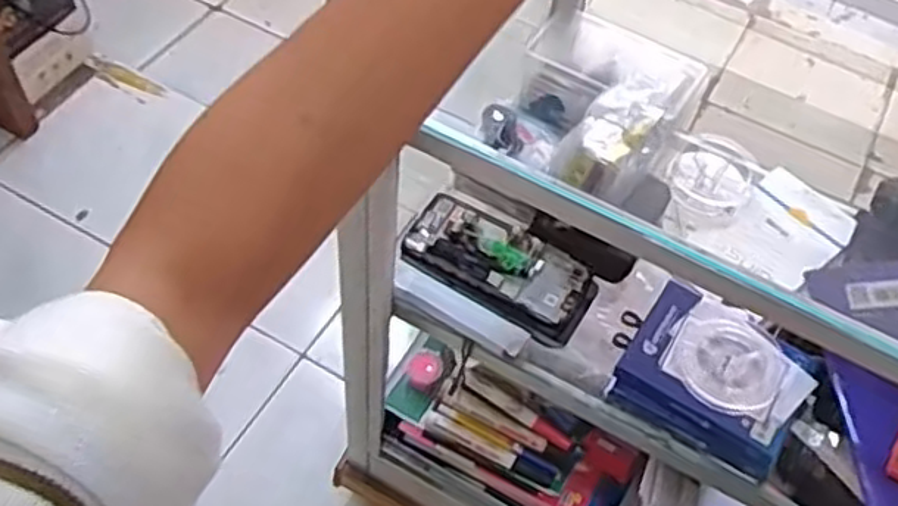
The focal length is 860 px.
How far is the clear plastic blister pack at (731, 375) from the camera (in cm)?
68.3
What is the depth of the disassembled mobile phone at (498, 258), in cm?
74.1
